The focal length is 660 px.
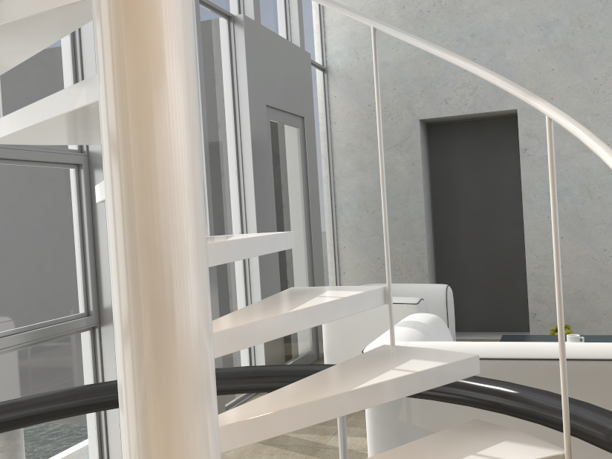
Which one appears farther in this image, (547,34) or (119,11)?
(547,34)

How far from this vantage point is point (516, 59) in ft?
19.4

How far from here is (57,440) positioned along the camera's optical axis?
9.65 feet

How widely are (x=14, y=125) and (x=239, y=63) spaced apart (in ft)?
9.62

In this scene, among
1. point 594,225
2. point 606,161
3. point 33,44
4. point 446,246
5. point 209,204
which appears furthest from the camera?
point 446,246

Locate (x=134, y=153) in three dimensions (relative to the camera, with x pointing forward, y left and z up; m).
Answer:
(1.28, 0.33, 0.15)

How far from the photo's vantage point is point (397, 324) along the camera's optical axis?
312cm

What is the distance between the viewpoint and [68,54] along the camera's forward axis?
10.3ft

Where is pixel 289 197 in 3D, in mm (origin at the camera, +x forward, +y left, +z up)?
(5351, 135, 256)

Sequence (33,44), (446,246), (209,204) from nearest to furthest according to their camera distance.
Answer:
(33,44)
(209,204)
(446,246)

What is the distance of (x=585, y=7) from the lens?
568 cm

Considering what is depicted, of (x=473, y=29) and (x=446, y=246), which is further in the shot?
(x=446, y=246)

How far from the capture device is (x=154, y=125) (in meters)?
1.29

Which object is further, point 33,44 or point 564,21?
point 564,21

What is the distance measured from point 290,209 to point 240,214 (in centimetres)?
76

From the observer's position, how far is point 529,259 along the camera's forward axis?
19.5 feet

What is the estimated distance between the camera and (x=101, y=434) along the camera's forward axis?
3197 millimetres

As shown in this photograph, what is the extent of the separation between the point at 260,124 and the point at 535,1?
2887 millimetres

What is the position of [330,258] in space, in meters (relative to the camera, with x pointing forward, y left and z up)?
(6.48, -0.25, -0.29)

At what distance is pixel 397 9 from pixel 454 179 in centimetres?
173

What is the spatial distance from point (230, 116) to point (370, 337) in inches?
71.6

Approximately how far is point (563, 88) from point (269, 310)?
4.86m

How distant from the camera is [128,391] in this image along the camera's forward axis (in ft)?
4.31
